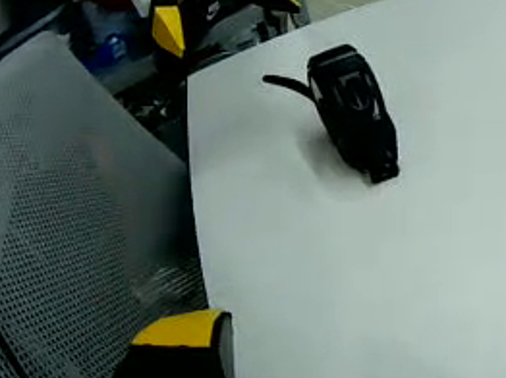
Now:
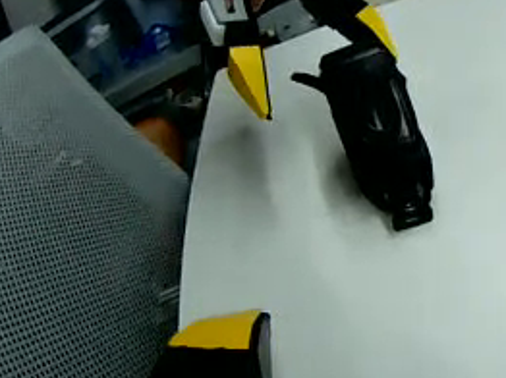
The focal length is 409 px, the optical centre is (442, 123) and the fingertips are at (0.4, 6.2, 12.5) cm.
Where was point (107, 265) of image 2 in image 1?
[123, 242]
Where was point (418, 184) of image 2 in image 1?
[387, 150]
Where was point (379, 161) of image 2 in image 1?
[357, 133]
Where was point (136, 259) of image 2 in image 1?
[148, 235]
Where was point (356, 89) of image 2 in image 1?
[338, 81]
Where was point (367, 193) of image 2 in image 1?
[346, 158]
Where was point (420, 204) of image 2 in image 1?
[391, 164]
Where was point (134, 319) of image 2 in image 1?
[157, 281]
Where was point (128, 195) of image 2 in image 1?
[137, 183]
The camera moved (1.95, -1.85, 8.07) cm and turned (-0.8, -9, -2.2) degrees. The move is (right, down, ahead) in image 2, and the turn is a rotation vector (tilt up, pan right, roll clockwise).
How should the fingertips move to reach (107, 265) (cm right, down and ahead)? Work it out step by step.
Match in image 1: (123, 242)
Lens distortion: too large to triangulate
Depth by eye ≈ 18.0 cm
Right of the camera ≈ -21.0 cm
Down from the camera ≈ 8.9 cm
From the fingertips = (right, down, depth) − fingertips = (-21.0, 8.9, 18.0) − (0.4, 6.2, 12.5) = (-21.4, 2.7, 5.5) cm
Between the fingers? no
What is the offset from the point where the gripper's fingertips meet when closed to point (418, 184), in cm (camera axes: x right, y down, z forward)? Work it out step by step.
Match in image 1: (387, 150)
Lens distortion: small
With the camera's turn undone = (387, 150) rotated by (0.8, 9, 2.2) degrees = (451, 143)
Shift in y = 143 − 184 = -41 px
Pixels from centre = 143 − 123 = 20 px
Depth = (focal length × move down − pixels from centre × move ahead) / shift = (409 × (-1.85) − 20 × 8.07) / (-41) = (-756.65 − 161.4) / (-41) = -918.05 / (-41) = 22.4 cm
Right of the camera = (x − centre x) × depth / focal length = (418 − 442) × 22.4 / 409 = -1.3 cm
Down from the camera = (y − centre y) × depth / focal length = (184 − 123) × 22.4 / 409 = 3.3 cm
From the fingertips = (right, down, depth) − fingertips = (-1.3, 3.3, 22.4) − (0.4, 6.2, 12.5) = (-1.7, -2.9, 9.9) cm
Between the fingers? no
